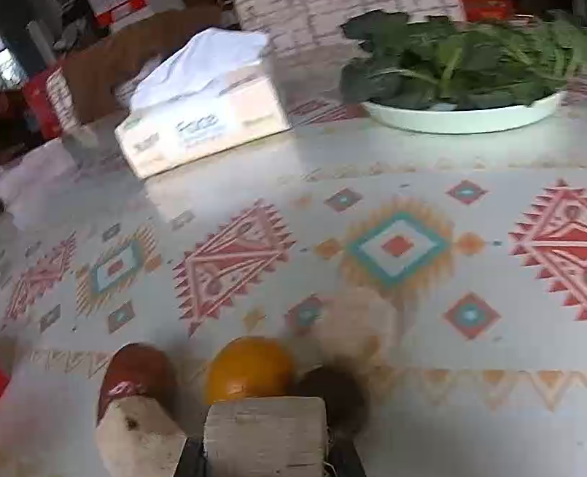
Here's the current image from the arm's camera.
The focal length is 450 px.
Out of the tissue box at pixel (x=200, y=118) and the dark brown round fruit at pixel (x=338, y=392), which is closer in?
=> The dark brown round fruit
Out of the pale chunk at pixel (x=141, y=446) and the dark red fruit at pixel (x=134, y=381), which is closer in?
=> The pale chunk
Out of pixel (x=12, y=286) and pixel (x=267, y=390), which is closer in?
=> Pixel (x=267, y=390)
